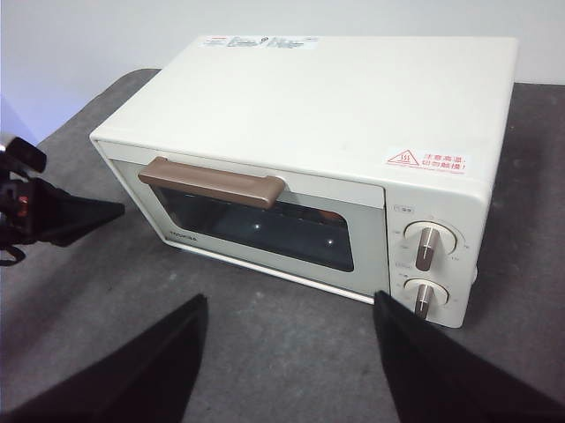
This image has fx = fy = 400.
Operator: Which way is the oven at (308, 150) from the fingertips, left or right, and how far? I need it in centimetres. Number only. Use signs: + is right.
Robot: +1.4
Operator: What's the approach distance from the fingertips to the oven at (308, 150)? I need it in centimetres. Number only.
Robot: 19.9
